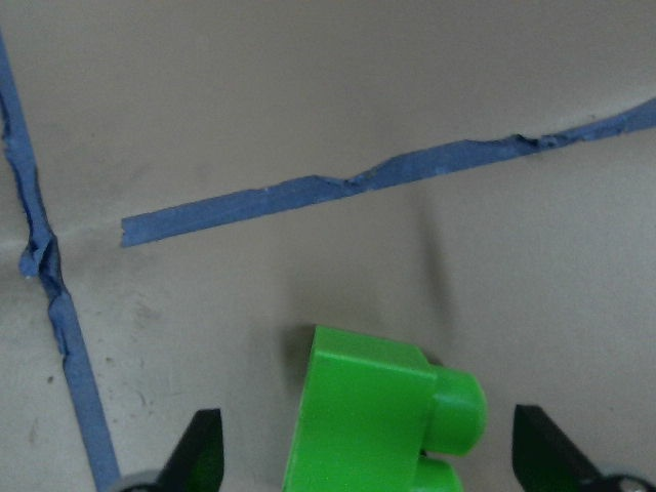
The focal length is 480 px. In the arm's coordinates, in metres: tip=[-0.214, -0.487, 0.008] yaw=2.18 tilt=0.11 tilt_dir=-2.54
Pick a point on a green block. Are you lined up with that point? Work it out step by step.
Green block: pixel (379, 405)
Going straight down, the gripper lands at: (365, 417)
Gap right in the image ≈ 0.003 m
Gap up in the image ≈ 0.011 m
Image right, in the arm's axes = (cos(yaw), sin(yaw)) = (cos(2.18), sin(2.18)) = (-0.572, 0.820)
Image up, in the arm's axes = (-sin(yaw), cos(yaw)) = (-0.820, -0.572)
Move = gap right * image right + gap up * image up = 0.003 * (-0.572, 0.820) + 0.011 * (-0.820, -0.572) = (-0.011, -0.004) m
New position = tip + move = (-0.214, -0.487) + (-0.011, -0.004) = (-0.225, -0.491) m
Length of the move = sqrt((-0.011)^2 + (-0.004)^2) = 0.012 m
Lined up (within 0.02 m)? 0.012 < 0.02, so yes
